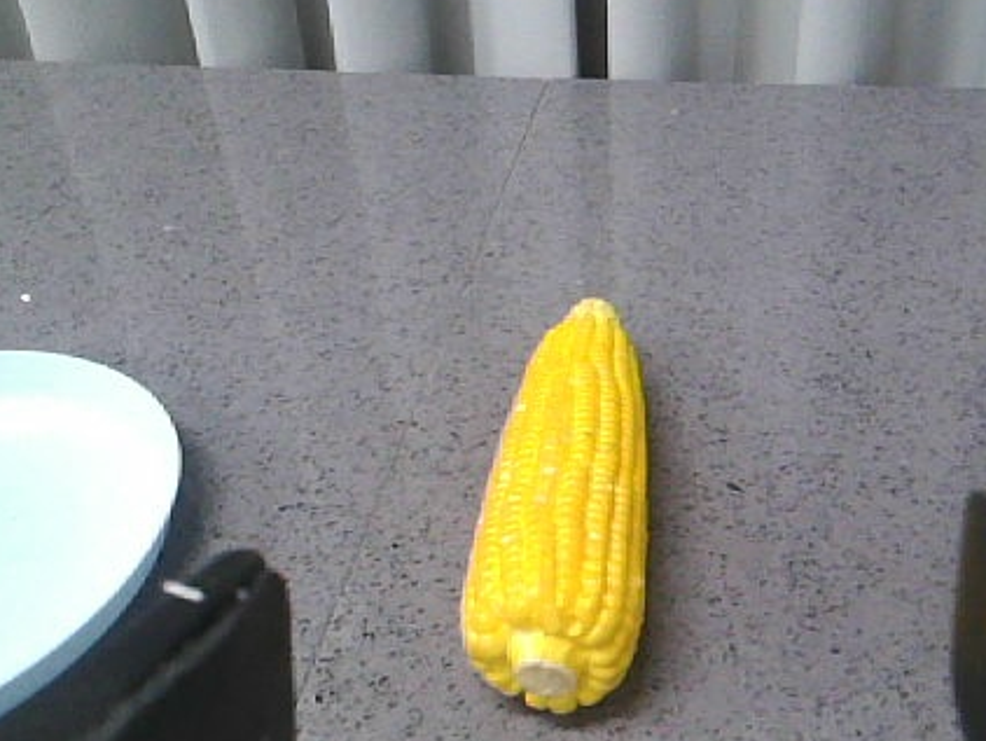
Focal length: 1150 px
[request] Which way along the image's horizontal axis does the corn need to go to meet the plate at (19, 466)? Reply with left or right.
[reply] Left
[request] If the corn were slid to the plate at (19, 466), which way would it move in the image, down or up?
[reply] Up
